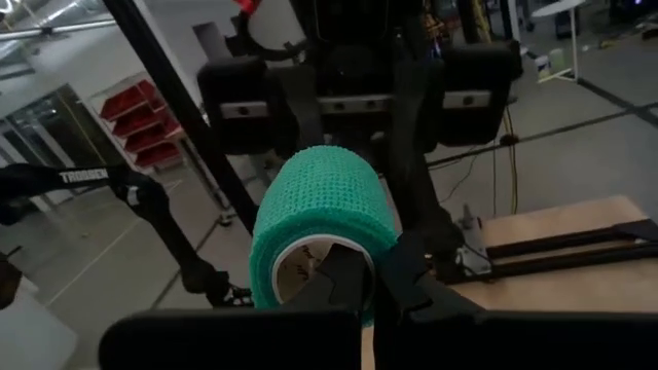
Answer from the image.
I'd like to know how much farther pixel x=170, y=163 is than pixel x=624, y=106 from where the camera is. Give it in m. Roughly 2.45m
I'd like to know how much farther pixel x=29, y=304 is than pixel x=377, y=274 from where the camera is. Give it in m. Roughly 2.20m
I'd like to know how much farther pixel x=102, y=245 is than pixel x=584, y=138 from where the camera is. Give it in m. Roughly 1.53m
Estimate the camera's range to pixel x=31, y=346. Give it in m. Roughly 2.15m
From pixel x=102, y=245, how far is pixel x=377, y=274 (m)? Roughly 4.57m
